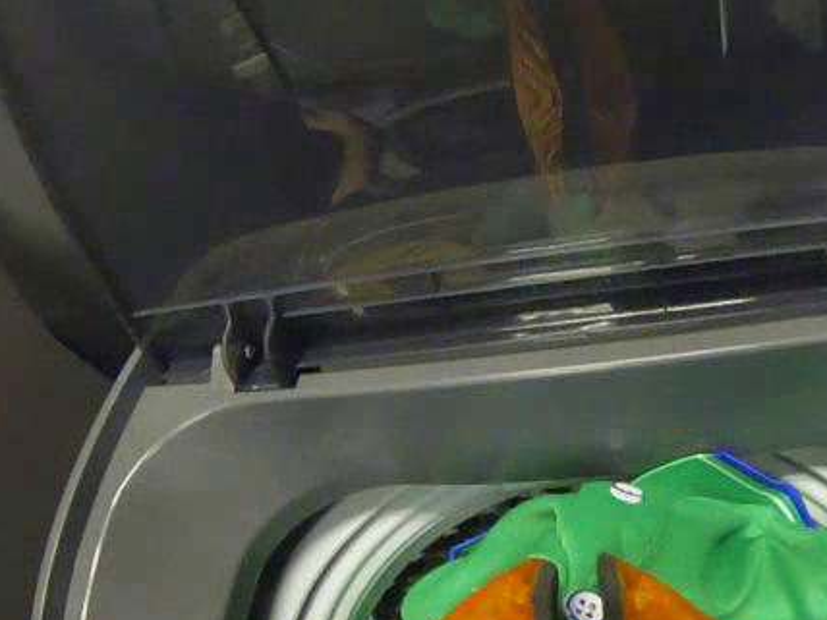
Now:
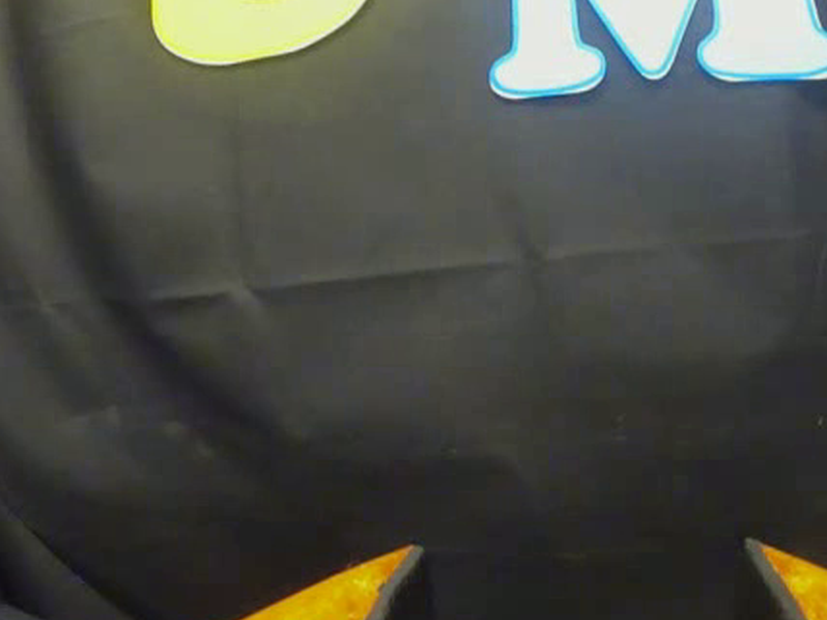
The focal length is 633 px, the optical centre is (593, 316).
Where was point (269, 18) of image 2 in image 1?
out of view
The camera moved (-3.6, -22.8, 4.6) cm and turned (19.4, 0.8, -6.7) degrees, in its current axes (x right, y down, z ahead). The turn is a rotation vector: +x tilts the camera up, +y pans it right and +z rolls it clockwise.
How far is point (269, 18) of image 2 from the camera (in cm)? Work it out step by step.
In image 1: out of view, so can't triangulate
Estimated depth ≈ 53.4 cm
